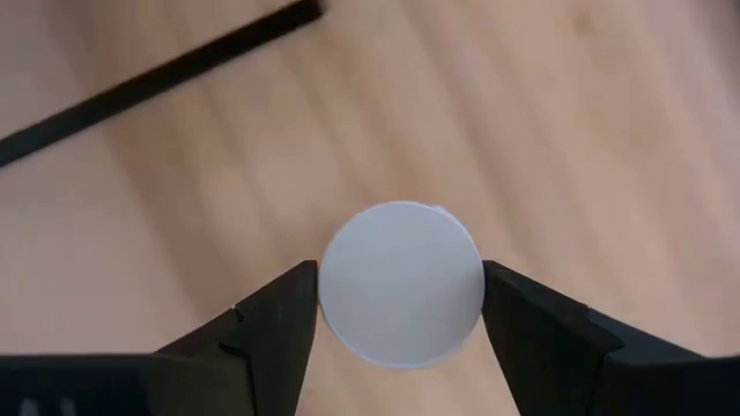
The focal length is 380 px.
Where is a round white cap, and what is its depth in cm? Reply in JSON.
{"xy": [402, 283], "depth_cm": 9.9}
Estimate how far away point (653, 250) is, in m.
0.168
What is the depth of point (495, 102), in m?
0.167
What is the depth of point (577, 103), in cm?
16.6
